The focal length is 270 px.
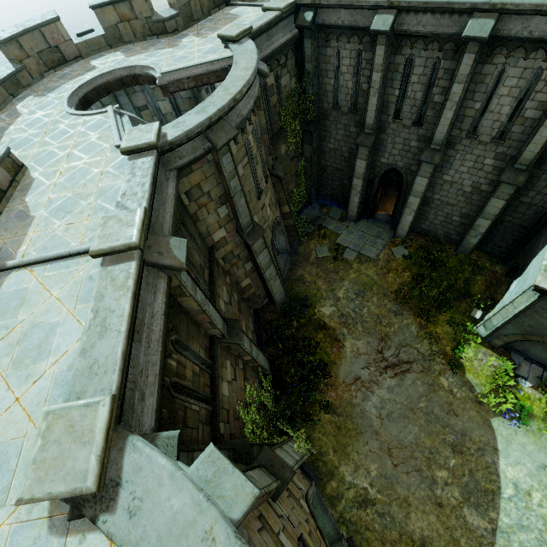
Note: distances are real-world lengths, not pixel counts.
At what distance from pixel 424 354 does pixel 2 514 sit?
14.0 m

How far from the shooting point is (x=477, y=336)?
1266 centimetres

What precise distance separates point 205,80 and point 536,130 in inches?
472

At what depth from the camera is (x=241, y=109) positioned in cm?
839

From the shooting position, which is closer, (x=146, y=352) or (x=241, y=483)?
(x=241, y=483)

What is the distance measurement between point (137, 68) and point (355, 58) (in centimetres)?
912

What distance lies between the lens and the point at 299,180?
57.6 feet

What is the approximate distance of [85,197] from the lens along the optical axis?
6352 mm

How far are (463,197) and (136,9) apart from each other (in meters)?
16.7

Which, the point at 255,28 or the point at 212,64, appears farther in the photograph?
the point at 255,28

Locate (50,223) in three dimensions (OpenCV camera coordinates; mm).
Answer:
(-4903, -1101, 6023)

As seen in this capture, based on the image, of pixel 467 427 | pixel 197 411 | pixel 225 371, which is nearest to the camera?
pixel 197 411

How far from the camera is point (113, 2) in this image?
11.0 m

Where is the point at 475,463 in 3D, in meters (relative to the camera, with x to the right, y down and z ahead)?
(7.76, 7.30, 10.50)

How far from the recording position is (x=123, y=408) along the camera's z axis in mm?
3939

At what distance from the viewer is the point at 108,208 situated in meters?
6.02

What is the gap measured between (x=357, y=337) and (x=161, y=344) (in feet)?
36.5

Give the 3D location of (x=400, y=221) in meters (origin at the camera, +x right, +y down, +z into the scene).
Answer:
(7.29, -2.97, 15.71)

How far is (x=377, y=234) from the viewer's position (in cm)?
1716

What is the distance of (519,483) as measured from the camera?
32.4ft

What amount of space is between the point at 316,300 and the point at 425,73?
1110 cm

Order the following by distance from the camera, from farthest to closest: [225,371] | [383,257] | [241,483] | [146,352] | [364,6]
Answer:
[383,257], [364,6], [225,371], [146,352], [241,483]

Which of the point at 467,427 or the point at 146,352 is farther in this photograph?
the point at 467,427
